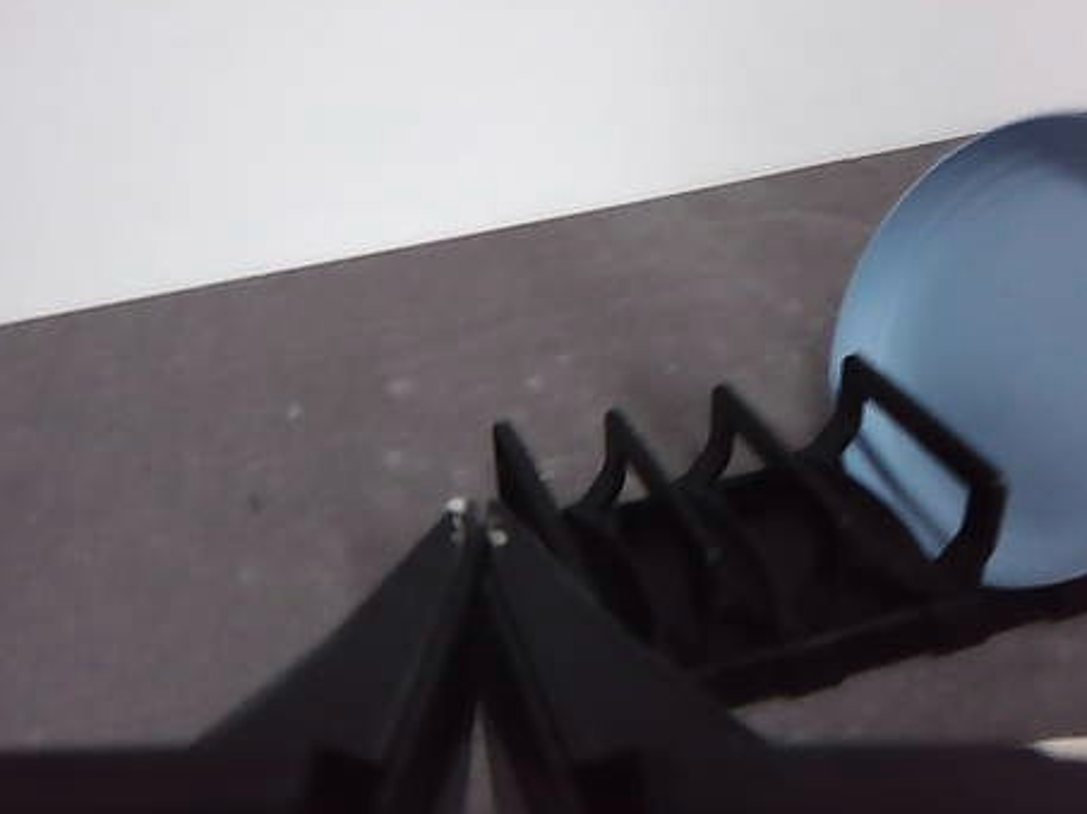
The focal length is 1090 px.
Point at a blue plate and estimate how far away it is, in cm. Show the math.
Pixel: (1035, 342)
Edge pixels: (1027, 121), (1027, 589)
Apparent size = 589 - 121 = 468 px
Actual size: about 19.8 cm
Distance = focal length * actual size / apparent size = 1090 * 19.8 / 468 = 46.1 cm
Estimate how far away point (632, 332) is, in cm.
68.3
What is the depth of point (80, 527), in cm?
56.5
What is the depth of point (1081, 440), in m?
0.437
